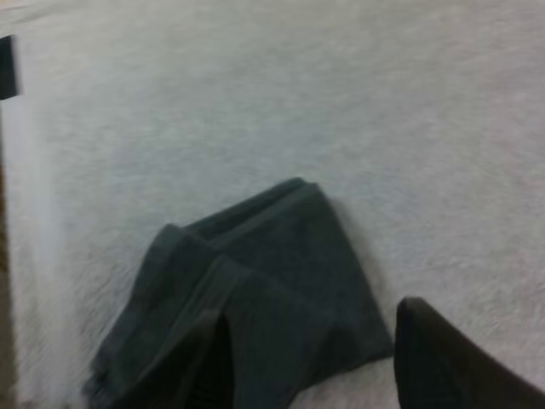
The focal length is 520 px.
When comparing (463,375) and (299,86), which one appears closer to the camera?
(463,375)

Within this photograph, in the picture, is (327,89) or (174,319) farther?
(327,89)

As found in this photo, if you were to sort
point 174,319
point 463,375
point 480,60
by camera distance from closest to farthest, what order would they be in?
point 463,375, point 174,319, point 480,60

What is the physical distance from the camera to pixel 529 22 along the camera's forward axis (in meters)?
0.460

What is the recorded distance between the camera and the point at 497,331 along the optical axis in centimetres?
38.2

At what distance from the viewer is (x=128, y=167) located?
18.34 inches

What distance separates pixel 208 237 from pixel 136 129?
13.8cm

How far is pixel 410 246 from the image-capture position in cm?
41.0

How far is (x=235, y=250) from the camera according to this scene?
0.398 meters

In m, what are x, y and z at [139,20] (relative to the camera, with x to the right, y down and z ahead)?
(-0.142, -0.191, 0.514)

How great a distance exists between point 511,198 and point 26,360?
1.339 feet

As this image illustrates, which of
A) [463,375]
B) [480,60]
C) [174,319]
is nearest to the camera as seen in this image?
[463,375]

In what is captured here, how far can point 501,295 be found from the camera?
0.390 m

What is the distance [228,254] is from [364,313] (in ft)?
0.361

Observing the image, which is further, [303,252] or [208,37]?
[208,37]

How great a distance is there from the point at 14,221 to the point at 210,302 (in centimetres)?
21.5

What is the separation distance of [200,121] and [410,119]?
0.185m

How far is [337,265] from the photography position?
0.390m

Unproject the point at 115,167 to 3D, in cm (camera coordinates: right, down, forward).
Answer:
(-15.1, -4.2, 46.7)

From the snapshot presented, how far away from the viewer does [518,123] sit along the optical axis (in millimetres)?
431

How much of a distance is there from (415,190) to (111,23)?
338 mm

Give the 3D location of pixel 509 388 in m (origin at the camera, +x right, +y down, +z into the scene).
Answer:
(0.033, 0.025, 0.076)

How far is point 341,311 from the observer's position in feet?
1.232
